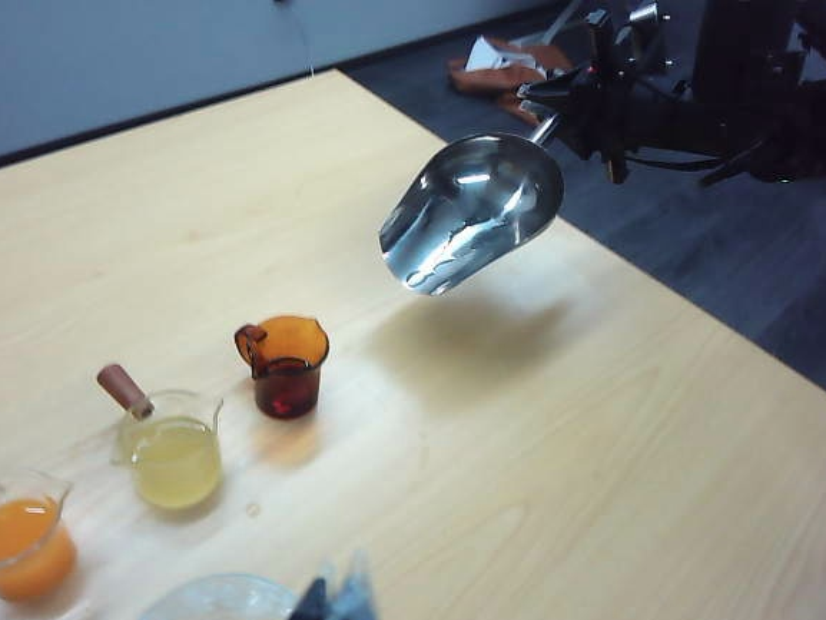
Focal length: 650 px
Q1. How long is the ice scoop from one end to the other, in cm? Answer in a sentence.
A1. Taking its longest dimension, the ice scoop measures about 16.7 cm.

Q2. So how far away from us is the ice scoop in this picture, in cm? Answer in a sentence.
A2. The camera's distance to the ice scoop comes out to 53.4 cm.

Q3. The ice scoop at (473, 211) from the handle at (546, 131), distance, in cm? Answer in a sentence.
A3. The direct distance between the ice scoop and the handle works out to 12.4 cm.

